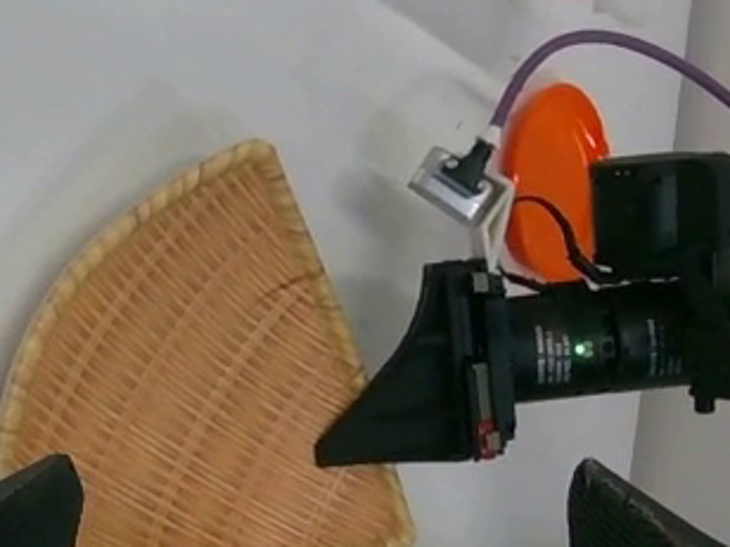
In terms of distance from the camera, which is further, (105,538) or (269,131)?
(269,131)

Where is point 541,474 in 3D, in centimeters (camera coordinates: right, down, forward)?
(14.0, 16.0, 72.6)

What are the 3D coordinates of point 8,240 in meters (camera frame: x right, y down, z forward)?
(-0.146, -0.013, 0.382)

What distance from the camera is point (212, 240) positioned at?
438 millimetres

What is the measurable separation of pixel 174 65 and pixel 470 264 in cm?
16.9

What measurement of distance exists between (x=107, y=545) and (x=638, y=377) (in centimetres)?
26.1

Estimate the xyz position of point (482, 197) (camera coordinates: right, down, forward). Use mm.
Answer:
(58, -37, 472)

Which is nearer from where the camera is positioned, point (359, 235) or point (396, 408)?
point (396, 408)

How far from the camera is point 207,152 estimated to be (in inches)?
18.19

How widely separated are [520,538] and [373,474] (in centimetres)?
24.7

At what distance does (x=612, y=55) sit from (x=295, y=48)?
381 millimetres

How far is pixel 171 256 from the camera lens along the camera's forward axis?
42.2 cm

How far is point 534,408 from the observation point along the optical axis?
0.715 metres

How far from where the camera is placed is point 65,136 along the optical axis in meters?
0.402

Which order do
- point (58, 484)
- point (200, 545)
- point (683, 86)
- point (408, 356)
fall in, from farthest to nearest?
point (683, 86)
point (408, 356)
point (200, 545)
point (58, 484)

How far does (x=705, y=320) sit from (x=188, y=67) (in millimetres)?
270

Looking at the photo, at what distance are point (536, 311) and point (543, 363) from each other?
2.6cm

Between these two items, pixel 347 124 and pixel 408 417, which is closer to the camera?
pixel 408 417

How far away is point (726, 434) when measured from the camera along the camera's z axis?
2.768ft

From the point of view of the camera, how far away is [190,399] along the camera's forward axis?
44.2cm

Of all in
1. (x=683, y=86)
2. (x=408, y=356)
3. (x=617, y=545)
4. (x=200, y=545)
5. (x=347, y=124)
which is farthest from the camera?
(x=683, y=86)

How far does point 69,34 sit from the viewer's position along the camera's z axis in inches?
15.91

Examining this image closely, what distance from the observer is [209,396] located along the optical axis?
1.479ft
